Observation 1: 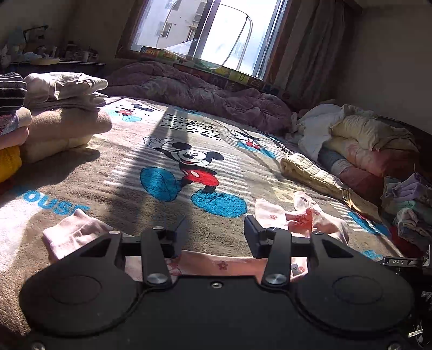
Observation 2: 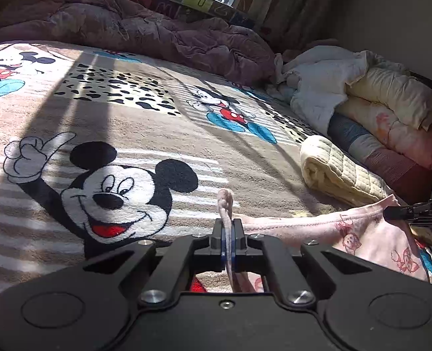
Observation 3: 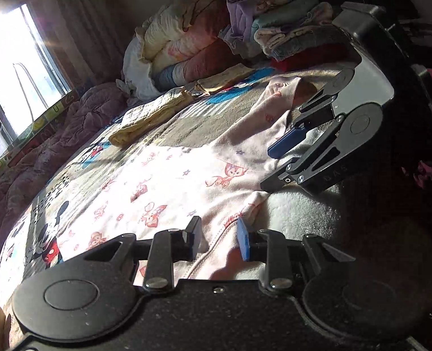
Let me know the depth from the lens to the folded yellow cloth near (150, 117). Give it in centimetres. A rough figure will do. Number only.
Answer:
56
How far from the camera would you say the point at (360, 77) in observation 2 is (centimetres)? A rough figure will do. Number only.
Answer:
77
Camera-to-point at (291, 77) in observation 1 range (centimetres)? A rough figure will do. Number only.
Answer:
170
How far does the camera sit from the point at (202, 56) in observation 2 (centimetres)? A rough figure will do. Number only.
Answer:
114
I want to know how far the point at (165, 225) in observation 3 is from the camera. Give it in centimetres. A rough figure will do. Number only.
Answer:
22
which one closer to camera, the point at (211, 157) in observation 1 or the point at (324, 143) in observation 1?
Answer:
point at (211, 157) in observation 1
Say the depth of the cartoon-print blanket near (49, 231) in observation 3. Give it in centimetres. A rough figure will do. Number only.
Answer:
39
